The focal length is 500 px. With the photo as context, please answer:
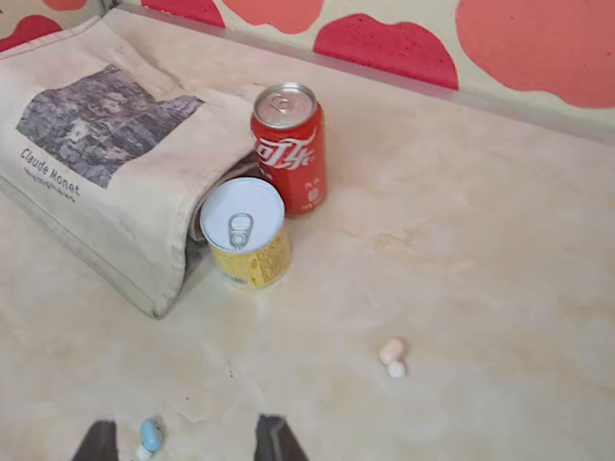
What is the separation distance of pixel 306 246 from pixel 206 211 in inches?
4.32

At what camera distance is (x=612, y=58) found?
534 mm

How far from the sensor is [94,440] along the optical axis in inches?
3.37

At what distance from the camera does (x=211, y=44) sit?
701 mm

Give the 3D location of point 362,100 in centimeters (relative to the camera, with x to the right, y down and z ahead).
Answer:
(6.1, -14.6, 61.4)

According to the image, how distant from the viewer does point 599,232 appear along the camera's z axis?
50.2cm

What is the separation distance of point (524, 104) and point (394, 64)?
0.472 feet

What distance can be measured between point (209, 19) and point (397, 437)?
0.60m

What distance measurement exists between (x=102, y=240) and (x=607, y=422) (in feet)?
1.39

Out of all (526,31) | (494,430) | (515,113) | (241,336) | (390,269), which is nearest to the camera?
(494,430)

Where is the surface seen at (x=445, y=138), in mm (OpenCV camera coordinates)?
(137, -94, 571)

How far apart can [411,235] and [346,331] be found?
11.1 cm

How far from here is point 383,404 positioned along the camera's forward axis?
42.1 centimetres

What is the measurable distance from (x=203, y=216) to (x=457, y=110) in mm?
317

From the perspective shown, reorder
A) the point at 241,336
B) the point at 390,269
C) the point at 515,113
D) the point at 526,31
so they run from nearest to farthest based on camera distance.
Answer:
1. the point at 241,336
2. the point at 390,269
3. the point at 526,31
4. the point at 515,113

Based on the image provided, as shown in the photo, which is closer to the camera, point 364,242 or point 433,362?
point 433,362

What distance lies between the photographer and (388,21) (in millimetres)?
609

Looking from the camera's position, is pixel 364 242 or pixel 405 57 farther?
pixel 405 57

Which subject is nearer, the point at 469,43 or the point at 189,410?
the point at 189,410

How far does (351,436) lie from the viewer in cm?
40.9

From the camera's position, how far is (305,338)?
1.480ft

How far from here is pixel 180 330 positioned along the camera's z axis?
1.492ft

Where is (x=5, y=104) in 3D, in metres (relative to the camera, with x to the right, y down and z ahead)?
(-0.358, -0.139, 0.520)
